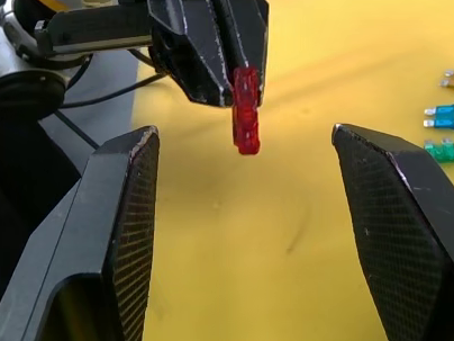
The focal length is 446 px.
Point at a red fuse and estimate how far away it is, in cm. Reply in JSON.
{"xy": [244, 124], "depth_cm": 9.5}
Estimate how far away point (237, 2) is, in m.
0.125
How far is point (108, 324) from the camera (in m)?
0.062
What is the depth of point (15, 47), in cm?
30.7
